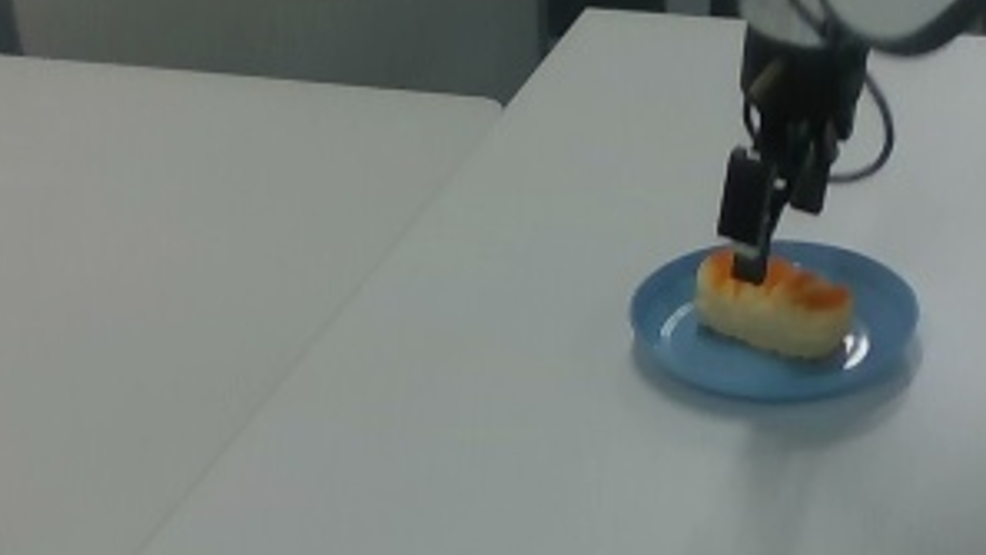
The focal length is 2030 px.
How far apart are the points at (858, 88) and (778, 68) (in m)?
0.056
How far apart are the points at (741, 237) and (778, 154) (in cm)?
5.4
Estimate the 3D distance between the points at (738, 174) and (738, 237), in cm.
4.2
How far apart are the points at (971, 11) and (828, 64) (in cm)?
17.6
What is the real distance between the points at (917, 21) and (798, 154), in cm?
22.1
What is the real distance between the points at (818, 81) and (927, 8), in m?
0.179
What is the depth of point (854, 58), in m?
1.196
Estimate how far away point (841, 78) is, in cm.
120.0
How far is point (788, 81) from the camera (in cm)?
120.0
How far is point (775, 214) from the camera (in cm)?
125.2
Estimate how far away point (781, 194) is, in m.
1.249
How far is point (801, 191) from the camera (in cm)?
134.2
